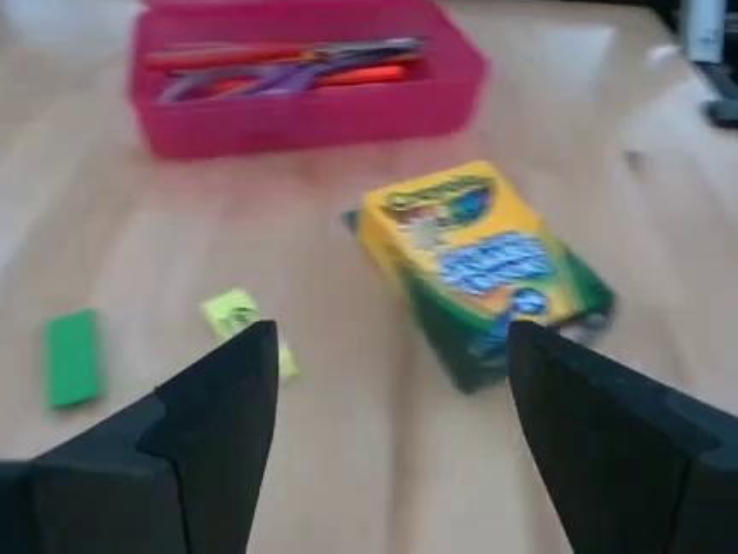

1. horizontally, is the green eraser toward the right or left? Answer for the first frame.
left
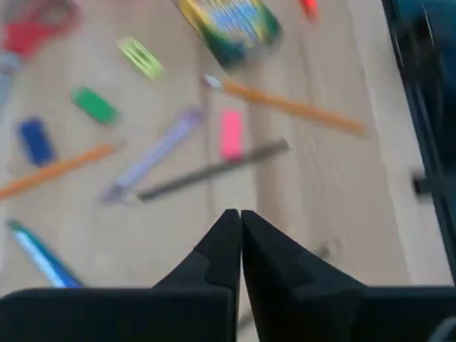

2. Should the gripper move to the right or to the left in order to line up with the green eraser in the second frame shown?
left
